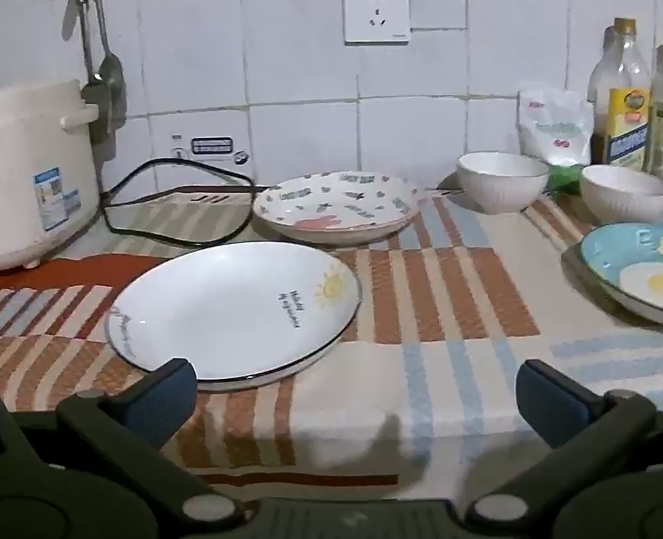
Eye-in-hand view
**Work out how far point (342, 287) is from the camera's viewpoint.**
406mm

**Estimate depth: point (253, 43).**
613mm

**For this image, determine the depth of point (122, 94).**
644mm

**Camera-to-point (105, 90) range?**
619mm

**depth from camera for point (489, 19)**
584mm

**At what distance from the camera does point (566, 128) appear?**
618mm

**What's the depth to point (186, 62)?**
625mm

